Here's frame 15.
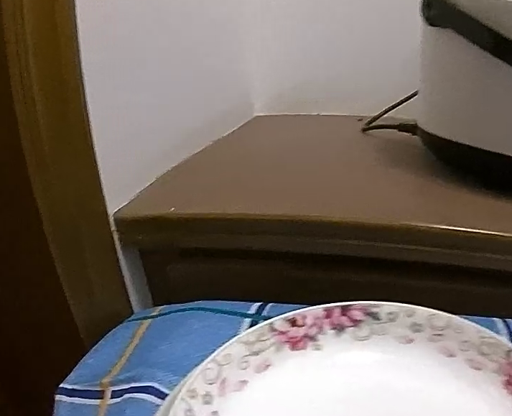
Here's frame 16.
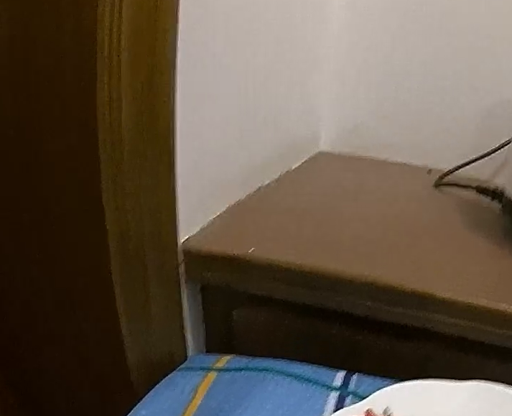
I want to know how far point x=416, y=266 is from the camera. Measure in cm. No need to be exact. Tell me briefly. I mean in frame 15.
Its depth is about 30 centimeters.

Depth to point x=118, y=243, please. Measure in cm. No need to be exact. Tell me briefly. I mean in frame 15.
Point x=118, y=243 sits about 35 centimeters away.

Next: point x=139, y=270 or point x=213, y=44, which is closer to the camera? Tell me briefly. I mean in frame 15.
The nearer one is point x=139, y=270.

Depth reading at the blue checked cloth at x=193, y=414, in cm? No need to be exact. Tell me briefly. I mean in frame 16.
It's roughly 22 centimeters from the lens.

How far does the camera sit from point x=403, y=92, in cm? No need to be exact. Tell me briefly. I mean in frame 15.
Its depth is about 63 centimeters.

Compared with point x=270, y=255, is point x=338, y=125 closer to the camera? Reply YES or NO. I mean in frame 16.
NO

